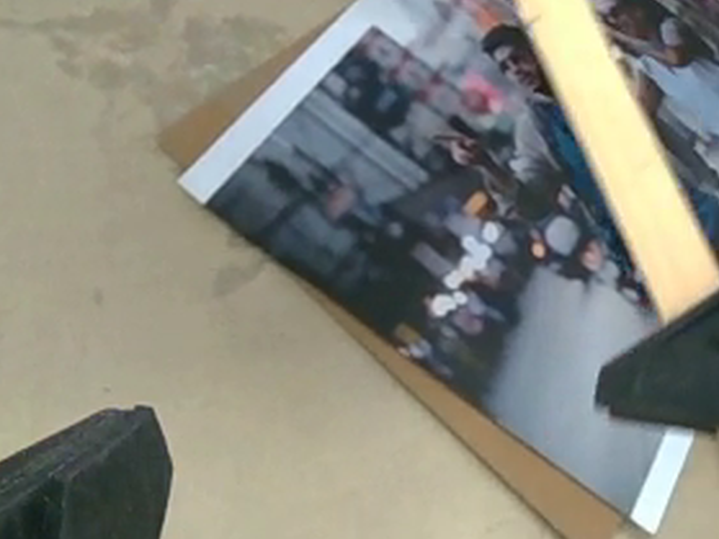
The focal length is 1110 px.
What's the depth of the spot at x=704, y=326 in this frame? 297mm
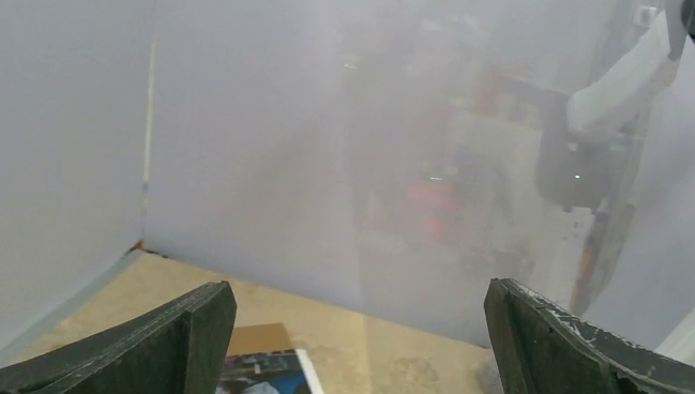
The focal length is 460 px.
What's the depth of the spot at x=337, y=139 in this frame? 751mm
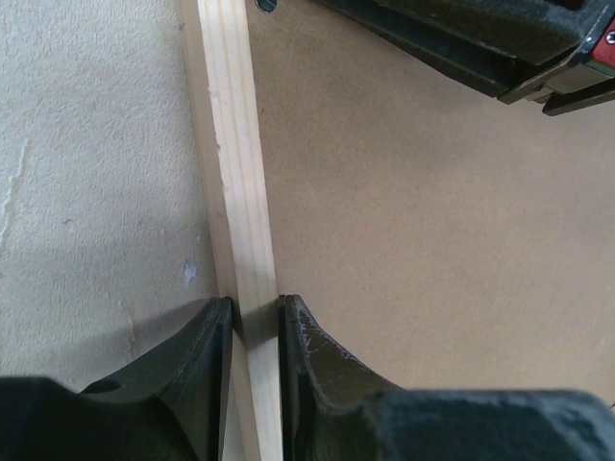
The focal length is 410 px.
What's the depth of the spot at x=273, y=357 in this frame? 161mm
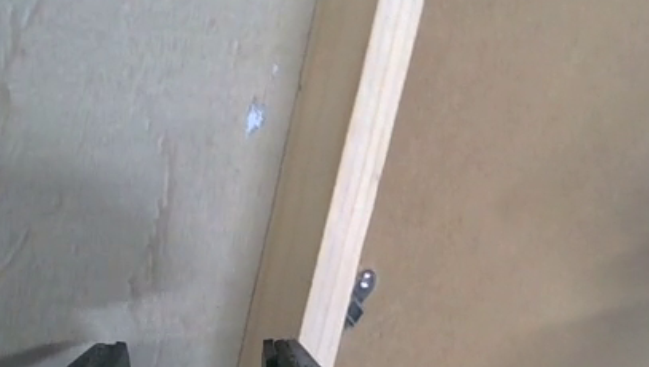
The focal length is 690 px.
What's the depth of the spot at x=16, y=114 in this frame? 128mm
